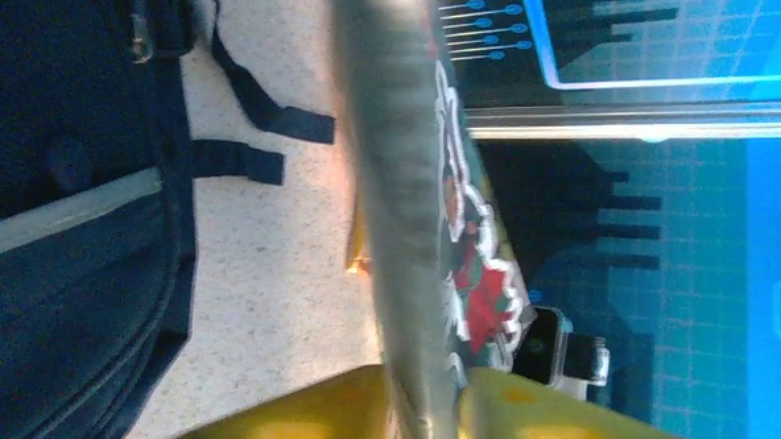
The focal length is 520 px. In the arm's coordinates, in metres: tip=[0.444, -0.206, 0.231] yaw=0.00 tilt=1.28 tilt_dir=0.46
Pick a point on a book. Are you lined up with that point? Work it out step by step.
Book: pixel (396, 154)
Going straight down, the gripper lands at: (429, 394)
Gap right in the image: about -0.012 m
Gap up in the image: about 0.043 m
Image right, in the arm's axes = (cos(yaw), sin(yaw)) = (cos(0.00), sin(0.00)) = (1.000, 0.000)
Image up, in the arm's axes = (-sin(yaw), cos(yaw)) = (0.000, 1.000)
Move = gap right * image right + gap up * image up = -0.012 * (1.000, 0.000) + 0.043 * (0.000, 1.000) = (-0.012, 0.043) m
New position = tip + move = (0.444, -0.206) + (-0.012, 0.043) = (0.432, -0.163) m
Distance to move = sqrt((-0.012)^2 + 0.043^2) = 0.045 m
Lined up (within 0.02 m)? 0.045 >= 0.02, so no
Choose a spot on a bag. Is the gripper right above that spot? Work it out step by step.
Bag: pixel (79, 220)
Going straight down, the gripper lands at: (429, 394)
Gap right in the image: about 0.035 m (measured parallel to the ground, though from here the point appears left of the landing spot)
Gap up in the image: about 0.027 m
Image right, in the arm's axes = (cos(yaw), sin(yaw)) = (cos(0.00), sin(0.00)) = (1.000, 0.000)
Image up, in the arm's axes = (-sin(yaw), cos(yaw)) = (0.000, 1.000)
Move = gap right * image right + gap up * image up = 0.035 * (1.000, 0.000) + 0.027 * (0.000, 1.000) = (0.035, 0.027) m
New position = tip + move = (0.444, -0.206) + (0.035, 0.027) = (0.479, -0.179) m
Distance to move = sqrt(0.035^2 + 0.027^2) = 0.044 m
Lined up (within 0.02 m)? 0.044 >= 0.02, so no
